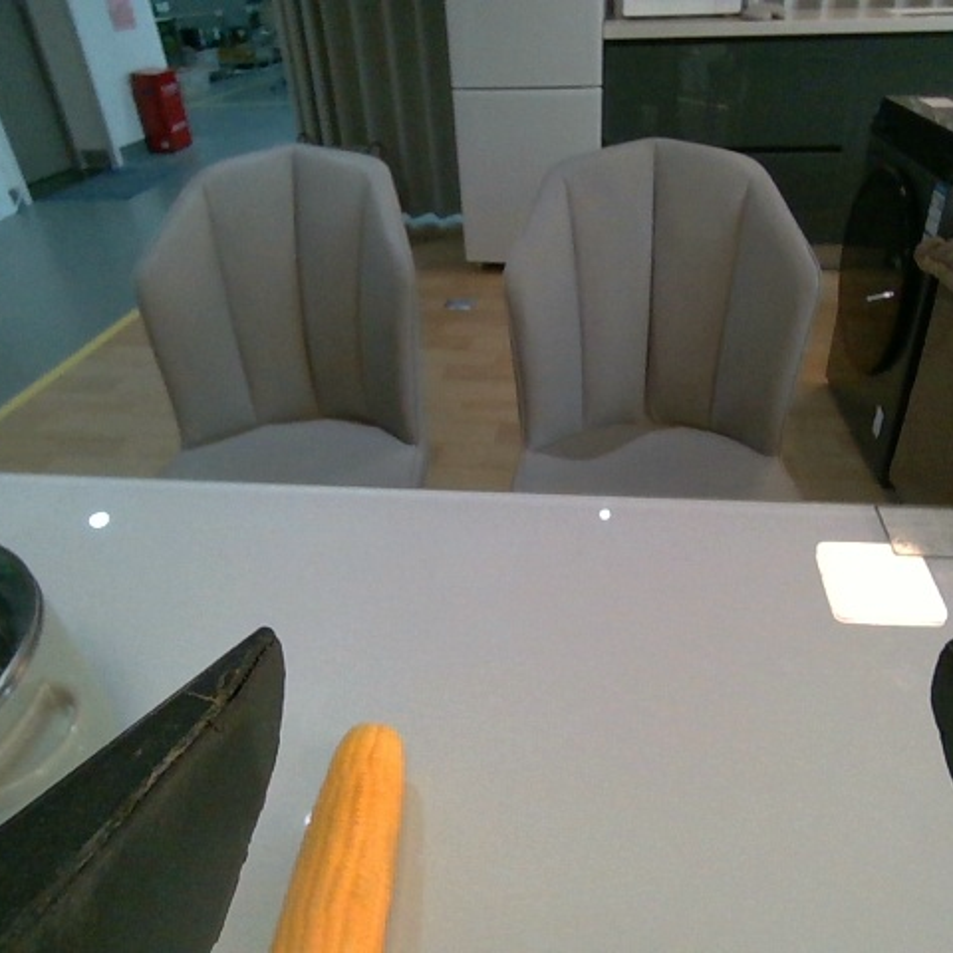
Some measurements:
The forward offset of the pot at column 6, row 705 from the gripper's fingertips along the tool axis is 8in.
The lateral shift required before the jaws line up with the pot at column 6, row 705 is 10in left.
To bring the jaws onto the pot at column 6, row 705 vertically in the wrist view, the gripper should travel 8in down.
